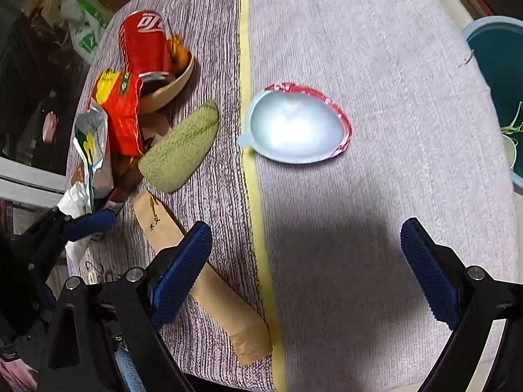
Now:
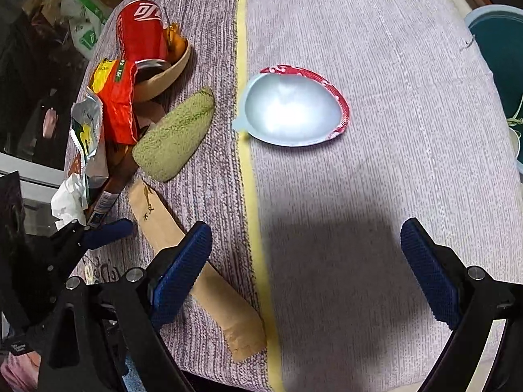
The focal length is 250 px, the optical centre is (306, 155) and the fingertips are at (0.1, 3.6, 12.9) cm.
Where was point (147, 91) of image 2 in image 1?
[152, 104]
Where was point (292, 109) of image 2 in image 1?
[296, 125]
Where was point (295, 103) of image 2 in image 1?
[299, 119]
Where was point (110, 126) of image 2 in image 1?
[115, 138]
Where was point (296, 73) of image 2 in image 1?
[300, 91]
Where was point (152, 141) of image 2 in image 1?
[158, 154]
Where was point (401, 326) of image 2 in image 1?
[399, 330]
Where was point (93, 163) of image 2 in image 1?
[99, 175]
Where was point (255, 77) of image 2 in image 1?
[259, 95]
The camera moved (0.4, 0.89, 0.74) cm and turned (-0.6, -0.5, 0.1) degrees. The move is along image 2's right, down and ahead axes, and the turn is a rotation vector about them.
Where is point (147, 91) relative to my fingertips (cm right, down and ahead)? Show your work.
Same point in image 1: (152, 104)
Lens distortion: too large to triangulate
Depth by eye: about 18.6 cm
Right of the camera: about -14.3 cm
Down from the camera: about -5.8 cm
From the fingertips = (right, down, depth) - fingertips = (-14.3, -5.8, 18.6) - (0.1, 3.6, 12.9) = (-14.4, -9.4, 5.7) cm
Would closing now pinch that exact spot? no
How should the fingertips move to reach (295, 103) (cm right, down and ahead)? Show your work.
Same point in image 1: (299, 119)
Lens distortion: too large to triangulate
Depth by eye: about 17.6 cm
Right of the camera = (x - centre x) * depth / focal length = (295 - 306) * 17.6 / 250 = -0.8 cm
Down from the camera = (y - centre y) * depth / focal length = (103 - 155) * 17.6 / 250 = -3.7 cm
From the fingertips = (right, down, depth) - fingertips = (-0.8, -3.7, 17.6) - (0.1, 3.6, 12.9) = (-0.9, -7.3, 4.7) cm
Would closing now pinch that exact spot? no
